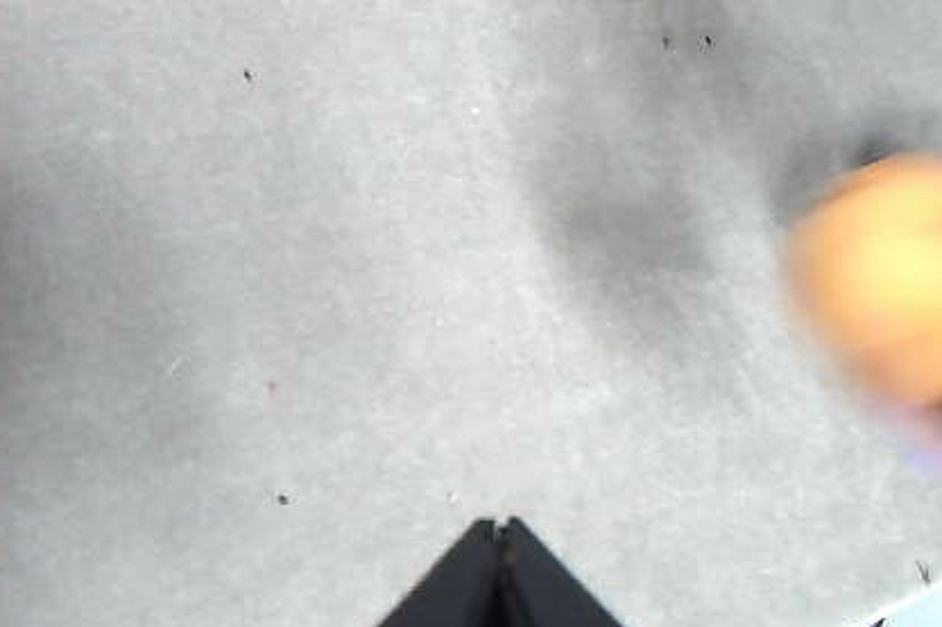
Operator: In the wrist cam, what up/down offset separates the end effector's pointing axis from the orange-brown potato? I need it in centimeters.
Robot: 0.7 cm up.
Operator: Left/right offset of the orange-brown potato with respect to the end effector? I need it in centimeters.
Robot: 9.3 cm right.
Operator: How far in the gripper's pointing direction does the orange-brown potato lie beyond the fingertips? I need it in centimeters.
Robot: 11.0 cm.
